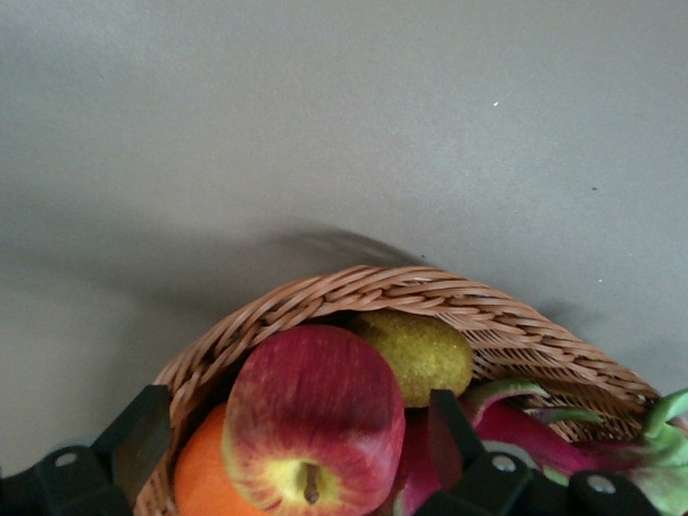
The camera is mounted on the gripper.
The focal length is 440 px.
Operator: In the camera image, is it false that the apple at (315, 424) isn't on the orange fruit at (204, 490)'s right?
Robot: Yes.
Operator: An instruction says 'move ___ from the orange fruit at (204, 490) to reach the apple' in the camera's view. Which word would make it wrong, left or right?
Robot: Left.
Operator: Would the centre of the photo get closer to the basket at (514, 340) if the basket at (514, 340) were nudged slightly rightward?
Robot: No.
